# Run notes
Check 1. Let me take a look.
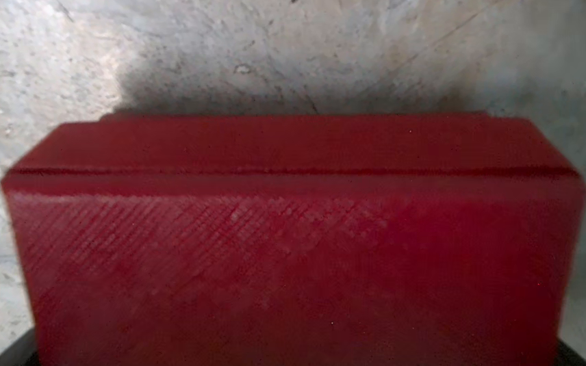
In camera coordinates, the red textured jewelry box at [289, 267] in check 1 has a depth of 74mm.
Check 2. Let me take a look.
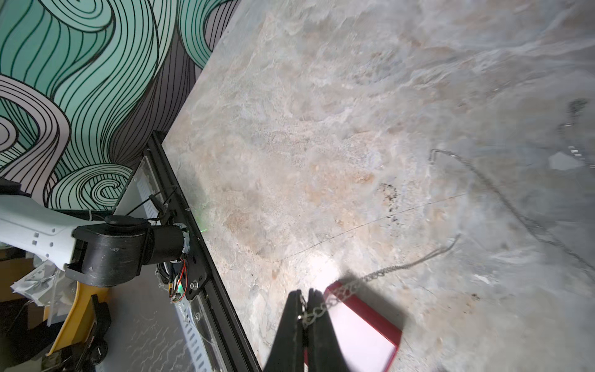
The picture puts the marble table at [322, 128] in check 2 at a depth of 290mm.
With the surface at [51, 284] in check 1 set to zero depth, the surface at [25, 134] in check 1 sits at 24mm.
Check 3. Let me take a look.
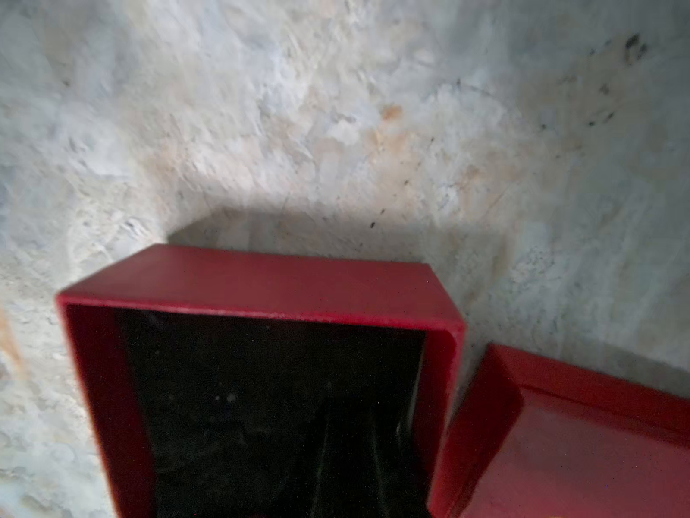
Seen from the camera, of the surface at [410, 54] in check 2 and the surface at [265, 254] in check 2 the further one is the surface at [265, 254] in check 2.
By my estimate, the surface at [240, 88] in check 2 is 392mm from the camera.
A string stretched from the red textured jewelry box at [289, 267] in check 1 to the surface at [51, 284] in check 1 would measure 38mm.
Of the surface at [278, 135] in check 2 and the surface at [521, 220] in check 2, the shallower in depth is the surface at [521, 220] in check 2.
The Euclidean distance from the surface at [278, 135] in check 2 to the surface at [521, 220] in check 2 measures 288mm.
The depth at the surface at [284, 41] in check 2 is 353mm.
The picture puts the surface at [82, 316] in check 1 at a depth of 78mm.
